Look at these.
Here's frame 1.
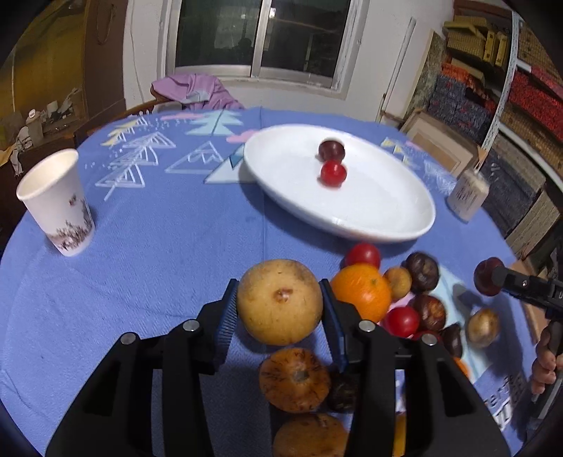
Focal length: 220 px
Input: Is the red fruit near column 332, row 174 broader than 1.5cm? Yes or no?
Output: yes
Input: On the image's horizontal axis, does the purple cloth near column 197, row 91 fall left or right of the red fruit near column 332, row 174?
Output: left
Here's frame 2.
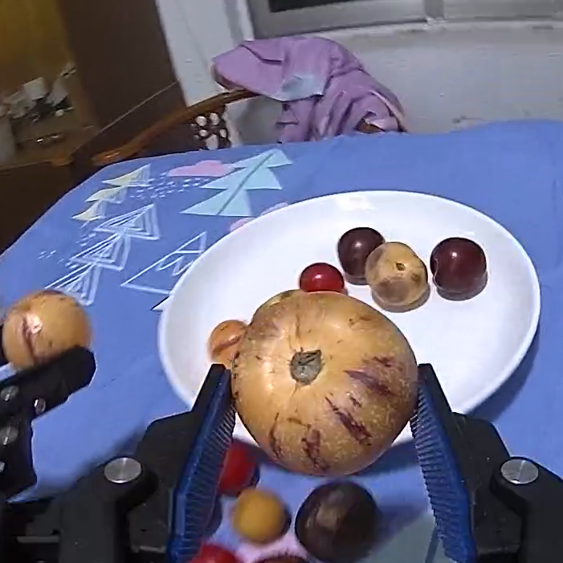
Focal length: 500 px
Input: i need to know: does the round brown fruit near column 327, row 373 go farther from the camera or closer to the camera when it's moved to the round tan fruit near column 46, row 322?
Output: farther
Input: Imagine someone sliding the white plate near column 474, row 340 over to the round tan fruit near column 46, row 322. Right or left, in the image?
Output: left
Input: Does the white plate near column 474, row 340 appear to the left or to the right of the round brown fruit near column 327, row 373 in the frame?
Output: right
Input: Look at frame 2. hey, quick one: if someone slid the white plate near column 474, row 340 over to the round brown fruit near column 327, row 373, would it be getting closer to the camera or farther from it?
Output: closer
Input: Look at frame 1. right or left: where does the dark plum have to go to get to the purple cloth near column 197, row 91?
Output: left
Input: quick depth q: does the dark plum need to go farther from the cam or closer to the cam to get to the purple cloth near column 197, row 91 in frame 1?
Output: farther
